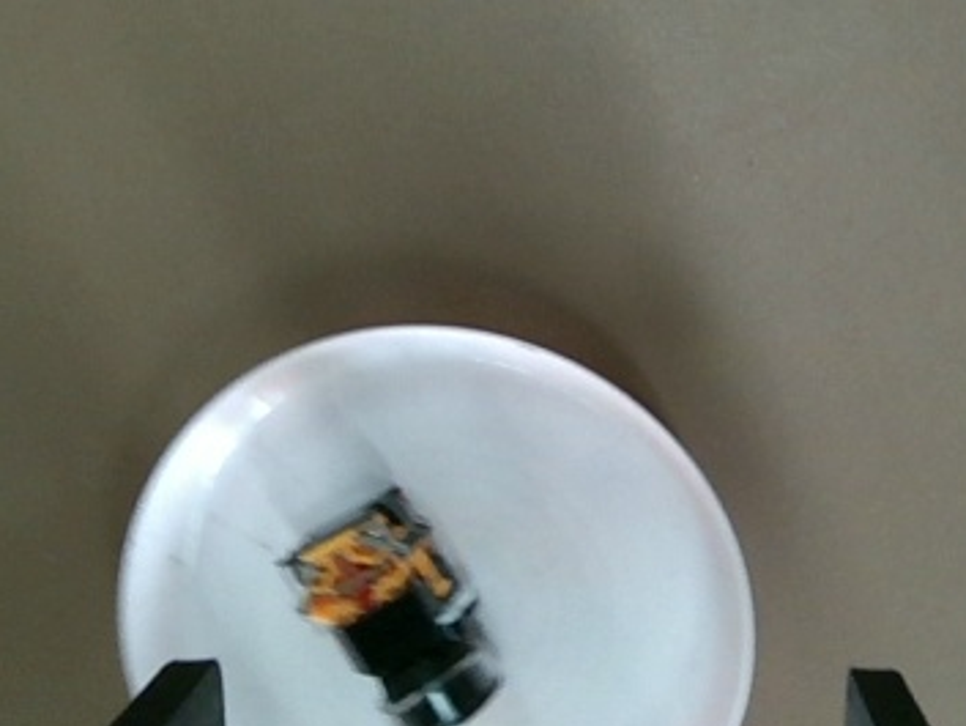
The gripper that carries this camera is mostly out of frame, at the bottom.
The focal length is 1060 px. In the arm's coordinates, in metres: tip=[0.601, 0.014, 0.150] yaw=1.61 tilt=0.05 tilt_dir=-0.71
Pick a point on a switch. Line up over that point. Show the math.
Switch: at (387, 604)
Going straight down, the gripper lands at: (587, 444)
Gap right in the image ≈ -0.055 m
Gap up in the image ≈ -0.040 m
Image right, in the arm's axes = (cos(yaw), sin(yaw)) = (cos(1.61), sin(1.61)) = (-0.039, 0.999)
Image up, in the arm's axes = (-sin(yaw), cos(yaw)) = (-0.999, -0.039)
Move = gap right × image right + gap up × image up = -0.055 × (-0.039, 0.999) + (-0.040) × (-0.999, -0.039) = (0.042, -0.053) m
New position = tip + move = (0.601, 0.014) + (0.042, -0.053) = (0.643, -0.039) m
Length of the move = √(0.042² + (-0.053)²) = 0.068 m
Lined up already (within 0.02 m)? 0.068 ≥ 0.02, so no
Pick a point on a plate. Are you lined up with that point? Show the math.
Plate: at (636, 552)
Going straight down, the gripper lands at: (587, 444)
Gap right in the image ≈ 0.014 m
Gap up in the image ≈ -0.033 m
Image right, in the arm's axes = (cos(yaw), sin(yaw)) = (cos(1.61), sin(1.61)) = (-0.039, 0.999)
Image up, in the arm's axes = (-sin(yaw), cos(yaw)) = (-0.999, -0.039)
Move = gap right × image right + gap up × image up = 0.014 × (-0.039, 0.999) + (-0.033) × (-0.999, -0.039) = (0.032, 0.015) m
New position = tip + move = (0.601, 0.014) + (0.032, 0.015) = (0.633, 0.029) m
Length of the move = √(0.032² + 0.015²) = 0.035 m
Lined up (within 0.02 m)? 0.035 ≥ 0.02, so no
